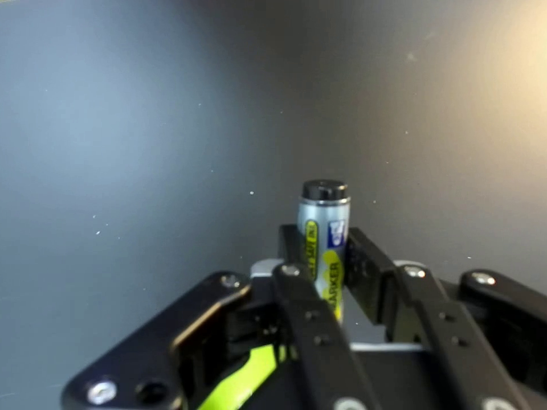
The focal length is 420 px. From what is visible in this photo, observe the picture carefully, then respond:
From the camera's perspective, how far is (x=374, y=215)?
0.341m

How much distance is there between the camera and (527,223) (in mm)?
359

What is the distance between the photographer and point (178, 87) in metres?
0.341

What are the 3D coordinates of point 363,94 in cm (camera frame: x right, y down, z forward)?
(7.7, -9.5, 36.5)

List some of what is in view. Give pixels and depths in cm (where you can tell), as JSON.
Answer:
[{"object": "mug", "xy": [243, 378]}, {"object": "marker", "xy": [324, 220], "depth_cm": 15.7}]

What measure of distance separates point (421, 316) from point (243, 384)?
0.709 ft

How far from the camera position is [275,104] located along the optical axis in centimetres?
35.0

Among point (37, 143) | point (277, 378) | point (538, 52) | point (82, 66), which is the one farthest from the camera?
point (538, 52)

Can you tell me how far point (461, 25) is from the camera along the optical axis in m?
0.397

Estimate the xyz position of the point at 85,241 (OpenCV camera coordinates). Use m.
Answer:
(-0.139, 0.027, 0.301)

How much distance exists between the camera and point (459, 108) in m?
0.376

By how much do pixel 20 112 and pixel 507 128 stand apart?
0.406m

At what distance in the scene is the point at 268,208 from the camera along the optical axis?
0.329 m

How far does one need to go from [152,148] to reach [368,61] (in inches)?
7.96

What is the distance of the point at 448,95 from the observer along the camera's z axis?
377 millimetres

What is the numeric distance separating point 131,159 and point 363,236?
22.1cm

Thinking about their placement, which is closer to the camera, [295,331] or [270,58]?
[295,331]

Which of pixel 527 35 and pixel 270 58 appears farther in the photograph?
pixel 527 35
